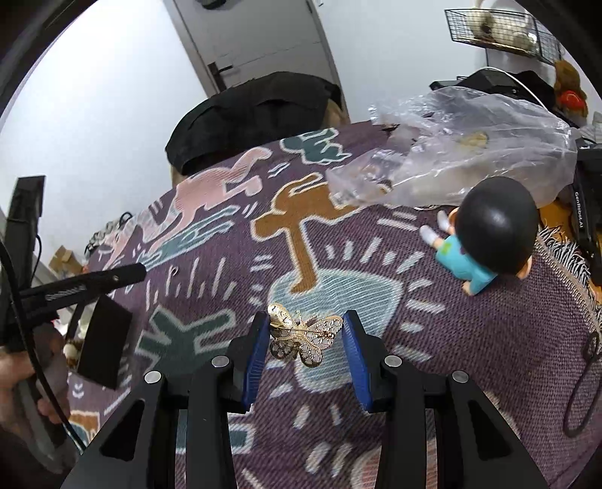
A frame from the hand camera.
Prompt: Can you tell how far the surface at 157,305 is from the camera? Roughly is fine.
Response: Roughly 25 centimeters.

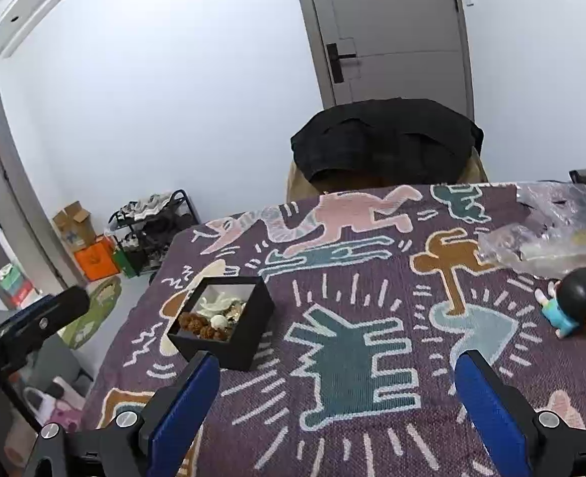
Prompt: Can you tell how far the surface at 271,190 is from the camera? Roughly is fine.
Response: Roughly 200 centimeters.

